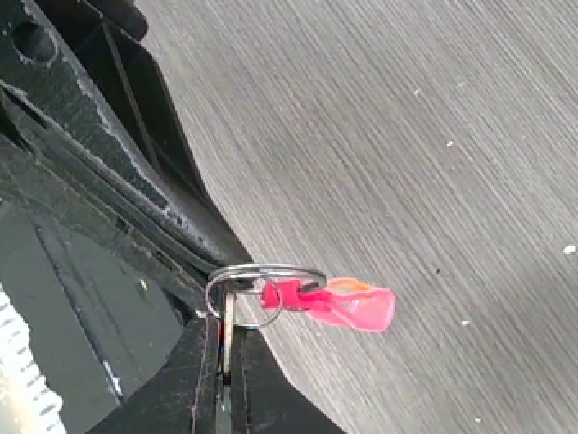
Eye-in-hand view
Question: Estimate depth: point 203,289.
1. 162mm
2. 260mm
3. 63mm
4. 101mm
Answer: 1.

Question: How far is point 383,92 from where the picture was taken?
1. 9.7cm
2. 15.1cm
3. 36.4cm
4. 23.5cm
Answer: 3.

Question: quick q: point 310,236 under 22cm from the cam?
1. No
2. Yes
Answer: 1.

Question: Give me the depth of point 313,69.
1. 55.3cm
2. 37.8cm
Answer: 2.

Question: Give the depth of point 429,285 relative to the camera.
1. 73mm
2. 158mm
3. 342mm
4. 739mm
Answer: 3.

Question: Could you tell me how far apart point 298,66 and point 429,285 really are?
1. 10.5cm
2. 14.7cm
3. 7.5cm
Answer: 2.

